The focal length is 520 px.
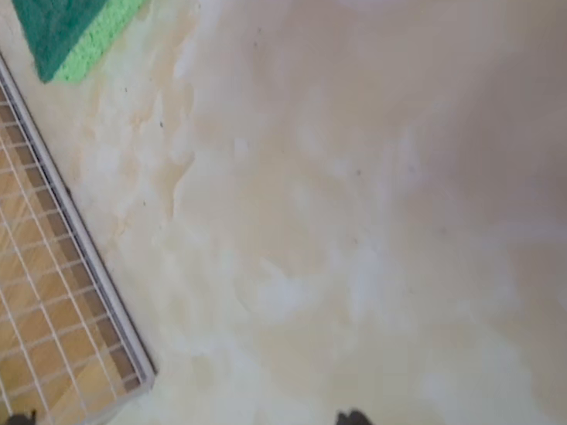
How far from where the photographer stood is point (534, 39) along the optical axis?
11.9 cm

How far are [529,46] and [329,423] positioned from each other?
0.112m

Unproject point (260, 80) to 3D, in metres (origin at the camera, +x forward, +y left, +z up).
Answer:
(0.161, 0.008, 0.039)

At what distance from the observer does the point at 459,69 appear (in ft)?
0.423

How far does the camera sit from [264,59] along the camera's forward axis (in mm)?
159

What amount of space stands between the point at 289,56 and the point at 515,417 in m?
0.100

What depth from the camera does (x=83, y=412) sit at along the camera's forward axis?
0.773 feet

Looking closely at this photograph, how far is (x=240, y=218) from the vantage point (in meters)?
0.176

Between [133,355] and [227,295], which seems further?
[133,355]

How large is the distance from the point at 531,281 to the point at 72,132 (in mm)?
187

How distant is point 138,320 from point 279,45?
0.417ft

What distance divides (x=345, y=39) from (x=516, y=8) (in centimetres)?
4.0

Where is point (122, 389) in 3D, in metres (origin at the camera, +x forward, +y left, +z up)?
(0.213, 0.067, -0.067)

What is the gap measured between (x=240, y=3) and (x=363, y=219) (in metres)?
0.072

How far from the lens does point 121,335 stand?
0.722 feet

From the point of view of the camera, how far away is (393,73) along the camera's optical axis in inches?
5.42

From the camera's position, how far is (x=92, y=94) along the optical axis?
21.4 cm

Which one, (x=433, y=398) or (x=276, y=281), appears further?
(x=276, y=281)

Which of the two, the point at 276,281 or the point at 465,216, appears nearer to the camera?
the point at 465,216

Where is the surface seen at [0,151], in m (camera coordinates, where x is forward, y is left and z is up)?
(0.245, 0.147, 0.028)

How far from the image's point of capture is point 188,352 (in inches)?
8.04

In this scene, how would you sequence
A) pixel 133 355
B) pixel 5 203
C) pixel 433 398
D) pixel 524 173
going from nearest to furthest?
pixel 524 173 → pixel 433 398 → pixel 133 355 → pixel 5 203

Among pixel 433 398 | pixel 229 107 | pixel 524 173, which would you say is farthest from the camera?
pixel 229 107
